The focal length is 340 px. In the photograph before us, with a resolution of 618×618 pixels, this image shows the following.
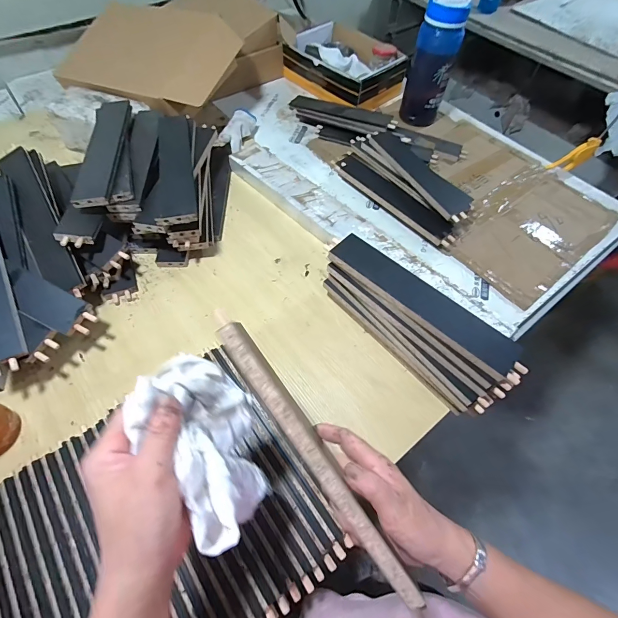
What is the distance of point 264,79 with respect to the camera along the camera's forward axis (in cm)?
102.2

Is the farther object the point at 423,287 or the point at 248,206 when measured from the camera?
the point at 248,206

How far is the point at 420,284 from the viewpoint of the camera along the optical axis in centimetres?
49.1

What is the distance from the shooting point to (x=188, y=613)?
34.6cm

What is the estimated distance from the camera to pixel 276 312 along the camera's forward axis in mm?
602

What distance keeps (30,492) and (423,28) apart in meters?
1.131

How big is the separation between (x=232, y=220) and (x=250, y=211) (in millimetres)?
44

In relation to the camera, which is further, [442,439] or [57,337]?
[442,439]

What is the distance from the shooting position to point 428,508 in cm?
29.6

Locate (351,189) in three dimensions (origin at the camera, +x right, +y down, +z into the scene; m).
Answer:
(0.098, -0.277, 0.797)

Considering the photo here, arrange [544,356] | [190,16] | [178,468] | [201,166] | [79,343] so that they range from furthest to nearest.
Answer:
[544,356]
[190,16]
[201,166]
[79,343]
[178,468]

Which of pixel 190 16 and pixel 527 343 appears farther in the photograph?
pixel 527 343

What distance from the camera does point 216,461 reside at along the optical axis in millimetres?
266

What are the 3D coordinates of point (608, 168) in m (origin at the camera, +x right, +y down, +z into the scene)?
(1.376, -0.648, 1.581)

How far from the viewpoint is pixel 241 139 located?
32.37 inches

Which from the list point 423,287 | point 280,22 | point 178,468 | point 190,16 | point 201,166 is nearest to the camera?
point 178,468

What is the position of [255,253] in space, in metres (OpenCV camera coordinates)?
(-0.106, -0.109, 0.674)

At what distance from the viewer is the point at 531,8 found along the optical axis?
140.8 cm

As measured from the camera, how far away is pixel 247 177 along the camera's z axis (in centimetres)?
77.3

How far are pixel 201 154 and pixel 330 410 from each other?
1.828 ft

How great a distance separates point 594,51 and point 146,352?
5.858ft

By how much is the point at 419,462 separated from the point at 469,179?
103.5cm

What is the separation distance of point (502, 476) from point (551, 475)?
0.206 m
